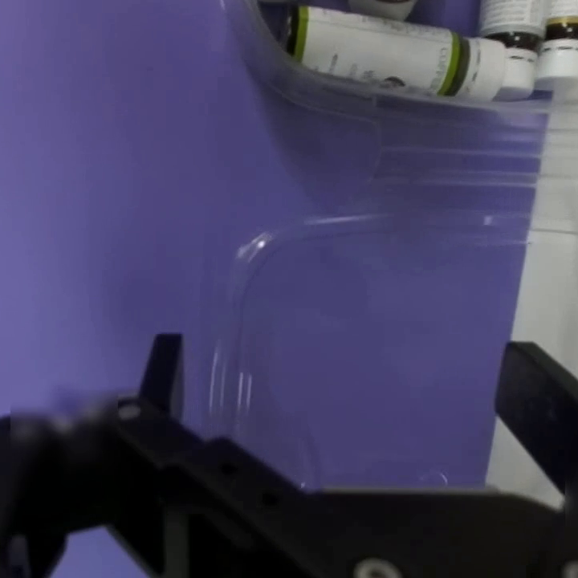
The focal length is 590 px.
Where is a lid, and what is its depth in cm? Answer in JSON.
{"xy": [356, 366], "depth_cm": 24.0}
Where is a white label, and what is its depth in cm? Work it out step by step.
Location: (375, 50)
Edge pixels: (299, 38), (454, 64)
Size in the image = √((454 - 299)² + (64 - 38)²) = 157 px
Actual size ≈ 5.6 cm
Depth = focal length × actual size / size in the image = 590 × 5.6 / 157 = 21.0 cm
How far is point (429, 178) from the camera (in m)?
0.24
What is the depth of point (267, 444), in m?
0.23
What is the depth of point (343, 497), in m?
0.10
